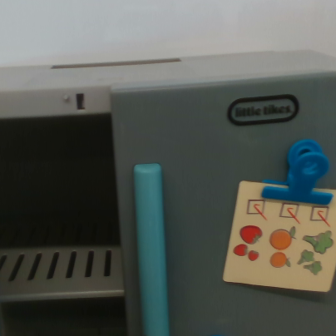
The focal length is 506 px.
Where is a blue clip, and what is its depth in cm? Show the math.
Location: (303, 175)
Endpoints: (296, 200), (303, 140)
Size in pixels = sqrt((303 - 296)**2 + (200 - 140)**2) = 60 px
Real size ~ 3.8 cm
Distance from the camera = focal length * real size / size in pixels = 506 * 3.8 / 60 = 32.0 cm
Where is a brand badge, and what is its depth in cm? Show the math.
Location: (264, 110)
Endpoints: (228, 113), (297, 107)
Size in pixels = sqrt((297 - 228)**2 + (113 - 107)**2) = 69 px
Real size ~ 4.3 cm
Distance from the camera = focal length * real size / size in pixels = 506 * 4.3 / 69 = 31.5 cm
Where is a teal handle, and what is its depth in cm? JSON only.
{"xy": [151, 266], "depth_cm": 32.8}
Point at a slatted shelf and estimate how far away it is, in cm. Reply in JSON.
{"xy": [57, 270], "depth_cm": 46.3}
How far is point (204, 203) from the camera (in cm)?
33.2
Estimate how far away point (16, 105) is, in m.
0.340
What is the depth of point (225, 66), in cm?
39.0
